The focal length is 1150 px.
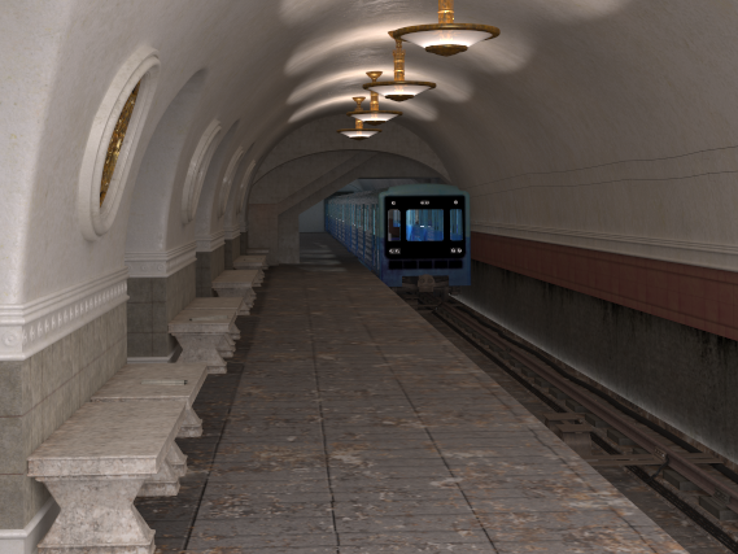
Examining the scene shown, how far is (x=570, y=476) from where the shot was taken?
7135 mm

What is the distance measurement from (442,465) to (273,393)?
3106 millimetres

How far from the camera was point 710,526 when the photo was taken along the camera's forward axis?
33.2 ft

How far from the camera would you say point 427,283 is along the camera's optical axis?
88.6 feet

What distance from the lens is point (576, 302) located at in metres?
18.2

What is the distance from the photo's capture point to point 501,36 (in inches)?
569

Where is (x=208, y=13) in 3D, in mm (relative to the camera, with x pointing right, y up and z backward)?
(-1141, 1866, -8036)

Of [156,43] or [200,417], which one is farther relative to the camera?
[200,417]

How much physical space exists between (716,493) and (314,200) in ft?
75.1

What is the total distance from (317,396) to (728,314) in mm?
4355

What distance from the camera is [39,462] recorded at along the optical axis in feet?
17.8

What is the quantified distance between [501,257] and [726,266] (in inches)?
498

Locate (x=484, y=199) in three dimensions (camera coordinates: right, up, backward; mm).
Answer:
(2581, 1745, -25718)

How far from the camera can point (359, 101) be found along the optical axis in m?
25.0

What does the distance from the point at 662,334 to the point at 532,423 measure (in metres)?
5.71

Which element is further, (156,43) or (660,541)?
(156,43)

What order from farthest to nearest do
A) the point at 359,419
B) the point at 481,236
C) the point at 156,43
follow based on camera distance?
the point at 481,236 → the point at 359,419 → the point at 156,43

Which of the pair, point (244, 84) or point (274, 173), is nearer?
point (244, 84)

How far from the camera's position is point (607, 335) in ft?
54.0

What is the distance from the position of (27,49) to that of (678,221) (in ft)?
30.8

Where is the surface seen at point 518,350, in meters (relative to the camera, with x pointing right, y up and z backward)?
(2.47, -1.22, -19.27)

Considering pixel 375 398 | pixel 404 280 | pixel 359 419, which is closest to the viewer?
pixel 359 419

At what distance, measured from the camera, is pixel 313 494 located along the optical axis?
674 cm
